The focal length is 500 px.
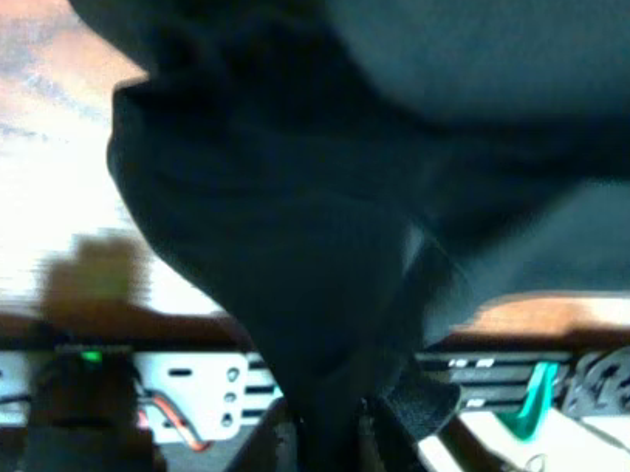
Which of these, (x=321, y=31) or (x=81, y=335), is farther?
(x=81, y=335)

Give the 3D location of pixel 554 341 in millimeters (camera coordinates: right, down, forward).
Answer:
(225, 98, 460)

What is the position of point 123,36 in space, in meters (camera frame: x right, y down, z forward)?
(-0.109, -0.113, 0.289)

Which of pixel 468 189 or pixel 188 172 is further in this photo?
pixel 468 189

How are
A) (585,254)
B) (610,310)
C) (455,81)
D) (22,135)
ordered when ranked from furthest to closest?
(610,310) → (585,254) → (455,81) → (22,135)

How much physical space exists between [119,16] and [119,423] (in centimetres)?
23.9

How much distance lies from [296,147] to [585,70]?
0.24 metres

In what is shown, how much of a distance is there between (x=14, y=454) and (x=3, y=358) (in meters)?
0.06

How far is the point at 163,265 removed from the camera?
33.7 centimetres

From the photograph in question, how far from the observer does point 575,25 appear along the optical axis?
0.37m

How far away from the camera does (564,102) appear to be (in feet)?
1.25

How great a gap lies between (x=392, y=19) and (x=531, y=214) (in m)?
0.17

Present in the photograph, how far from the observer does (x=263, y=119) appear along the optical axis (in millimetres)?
312

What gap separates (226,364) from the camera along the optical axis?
336 mm

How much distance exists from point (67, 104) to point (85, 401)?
0.577ft

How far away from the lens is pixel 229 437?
344 millimetres

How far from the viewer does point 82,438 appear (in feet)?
0.90

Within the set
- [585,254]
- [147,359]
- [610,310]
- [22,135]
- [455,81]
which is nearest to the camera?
[22,135]

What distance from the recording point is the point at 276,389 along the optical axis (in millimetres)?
357

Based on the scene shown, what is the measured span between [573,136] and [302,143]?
0.735ft

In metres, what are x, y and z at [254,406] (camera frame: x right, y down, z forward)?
(-0.042, 0.119, 0.352)

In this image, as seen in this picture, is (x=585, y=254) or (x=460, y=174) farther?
(x=585, y=254)

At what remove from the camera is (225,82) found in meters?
0.30
